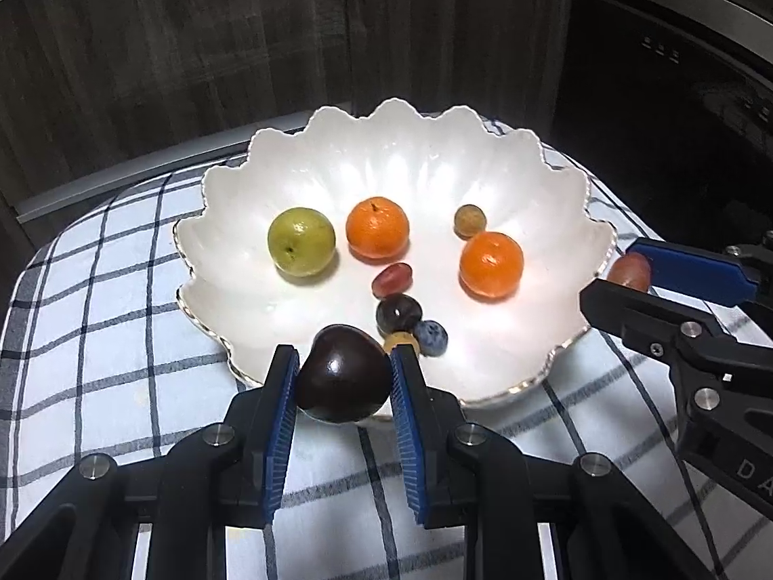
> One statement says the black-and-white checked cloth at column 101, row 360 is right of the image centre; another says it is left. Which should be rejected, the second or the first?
the first
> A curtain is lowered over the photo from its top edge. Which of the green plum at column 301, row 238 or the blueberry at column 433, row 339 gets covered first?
the green plum
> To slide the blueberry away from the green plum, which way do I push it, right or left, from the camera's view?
right
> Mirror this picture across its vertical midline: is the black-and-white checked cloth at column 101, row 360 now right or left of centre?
right
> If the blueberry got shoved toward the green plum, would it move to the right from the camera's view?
no
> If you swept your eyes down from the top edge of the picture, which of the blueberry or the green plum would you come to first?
the green plum
